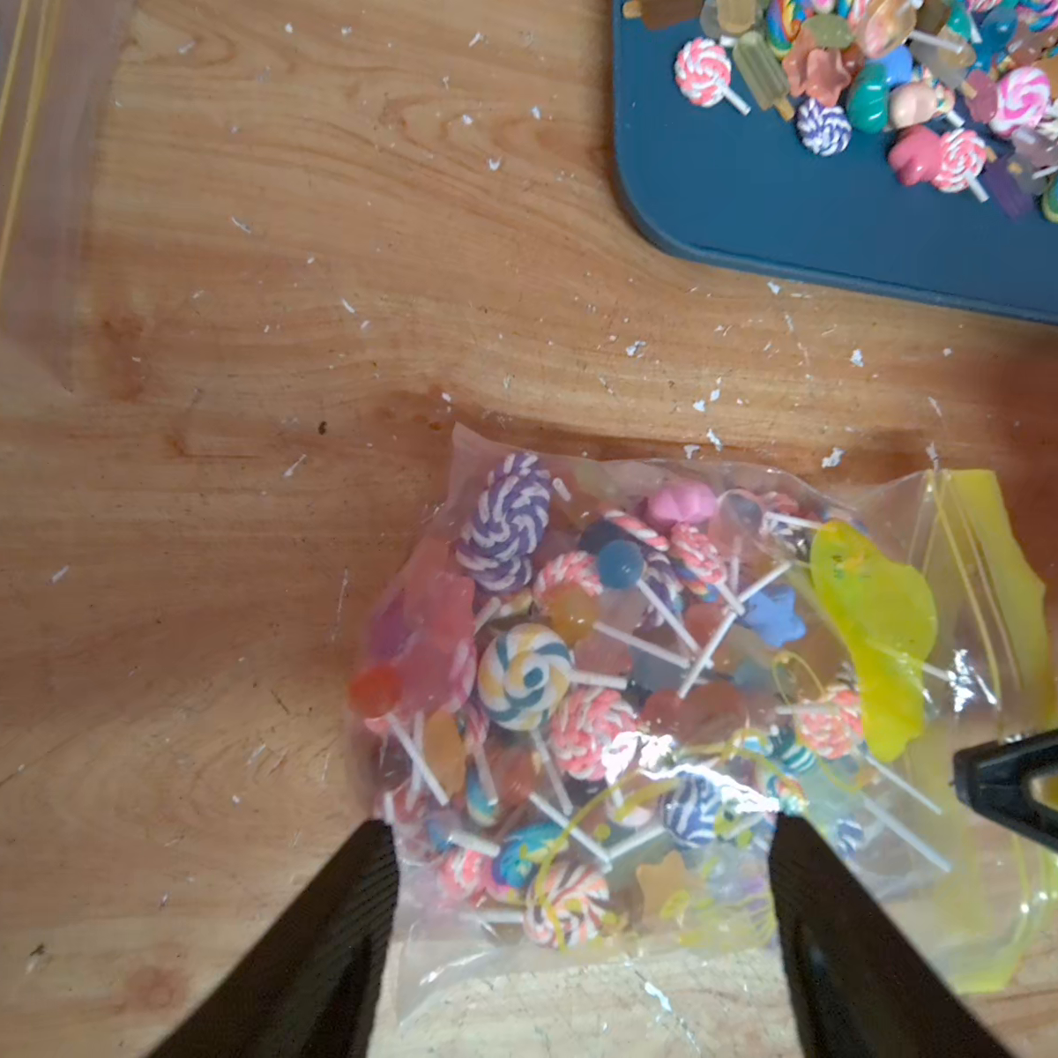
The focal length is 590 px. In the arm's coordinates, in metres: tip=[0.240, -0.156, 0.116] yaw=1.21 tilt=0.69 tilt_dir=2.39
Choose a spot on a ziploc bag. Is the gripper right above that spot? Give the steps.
Ziploc bag: pixel (669, 651)
Going straight down, the gripper lands at: (504, 755)
Error right in the picture ≈ 0.047 m
Error up in the picture ≈ 0.024 m
Picture right, in the arm's axes = (cos(yaw), sin(yaw)) = (cos(1.21), sin(1.21)) = (0.353, 0.936)
Picture up, in the arm's axes = (-sin(yaw), cos(yaw)) = (-0.936, 0.353)
Move = error right × picture right + error up × picture up = 0.047 × (0.353, 0.936) + 0.024 × (-0.936, 0.353) = (-0.006, 0.052) m
Target = tip + move = (0.240, -0.156) + (-0.006, 0.052) = (0.234, -0.104) m
Length of the move = √((-0.006)² + 0.052²) = 0.052 m
Lined up (within 0.02 m)? 0.052 ≥ 0.02, so no
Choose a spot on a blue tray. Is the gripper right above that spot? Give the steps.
Blue tray: pixel (734, 200)
Going straight down, the gripper lands at: (504, 755)
Error right in the picture ≈ 0.095 m
Error up in the picture ≈ 0.190 m
Picture right, in the arm's axes = (cos(yaw), sin(yaw)) = (cos(1.21), sin(1.21)) = (0.353, 0.936)
Picture up, in the arm's axes = (-sin(yaw), cos(yaw)) = (-0.936, 0.353)
Move = error right × picture right + error up × picture up = 0.095 × (0.353, 0.936) + 0.190 × (-0.936, 0.353) = (-0.144, 0.156) m
Target = tip + move = (0.240, -0.156) + (-0.144, 0.156) = (0.096, 0.000) m
Length of the move = √((-0.144)² + 0.156²) = 0.212 m
Lined up (within 0.02 m)? 0.212 ≥ 0.02, so no
